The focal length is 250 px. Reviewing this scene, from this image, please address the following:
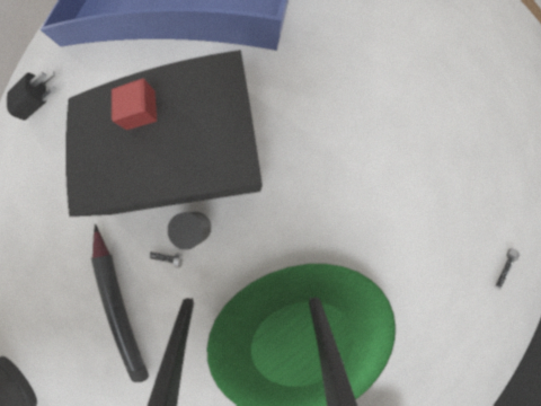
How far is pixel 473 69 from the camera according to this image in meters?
0.20

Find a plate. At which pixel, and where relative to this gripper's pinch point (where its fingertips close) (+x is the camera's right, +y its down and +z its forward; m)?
(282,341), offset (0.022, 0.046, 0.029)

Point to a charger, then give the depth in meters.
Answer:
[28,95], 0.137 meters

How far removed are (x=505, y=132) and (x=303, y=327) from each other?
31.0 centimetres

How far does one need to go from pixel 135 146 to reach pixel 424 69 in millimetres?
256

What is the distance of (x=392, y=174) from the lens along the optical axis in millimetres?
185

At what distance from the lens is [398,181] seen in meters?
0.18

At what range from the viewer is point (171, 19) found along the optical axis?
14.8 centimetres

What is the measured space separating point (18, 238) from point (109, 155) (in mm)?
187

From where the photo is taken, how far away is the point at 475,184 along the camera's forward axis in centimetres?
19.1

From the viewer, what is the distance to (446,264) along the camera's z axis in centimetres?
18.7

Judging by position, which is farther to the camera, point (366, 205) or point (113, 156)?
point (366, 205)

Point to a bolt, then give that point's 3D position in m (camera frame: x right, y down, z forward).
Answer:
(168, 257), at (-0.072, 0.039, 0.165)

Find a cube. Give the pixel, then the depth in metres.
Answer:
(134,105), 0.101 metres

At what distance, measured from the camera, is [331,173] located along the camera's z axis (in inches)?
7.15

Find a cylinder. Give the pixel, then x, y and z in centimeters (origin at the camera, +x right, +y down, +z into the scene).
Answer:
(188, 229), at (-4.9, 1.6, 14.5)

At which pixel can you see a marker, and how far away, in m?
(116, 309), 0.155 m

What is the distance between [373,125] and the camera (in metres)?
0.18

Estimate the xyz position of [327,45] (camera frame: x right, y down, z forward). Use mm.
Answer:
(51, -135, 184)

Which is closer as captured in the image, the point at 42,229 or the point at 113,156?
the point at 113,156

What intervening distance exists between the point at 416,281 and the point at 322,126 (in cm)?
15.2

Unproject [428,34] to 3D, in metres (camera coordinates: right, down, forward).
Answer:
(0.177, -0.182, 0.192)
